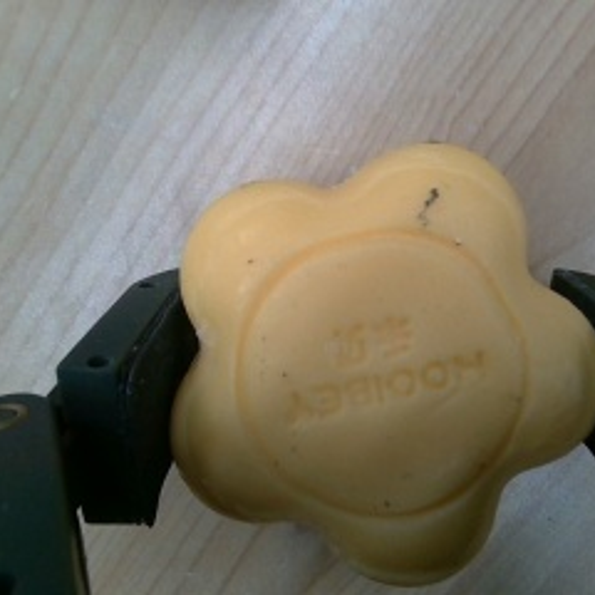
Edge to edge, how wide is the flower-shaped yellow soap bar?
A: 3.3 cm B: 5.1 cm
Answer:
B
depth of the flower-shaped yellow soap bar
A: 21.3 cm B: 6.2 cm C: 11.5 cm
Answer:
B
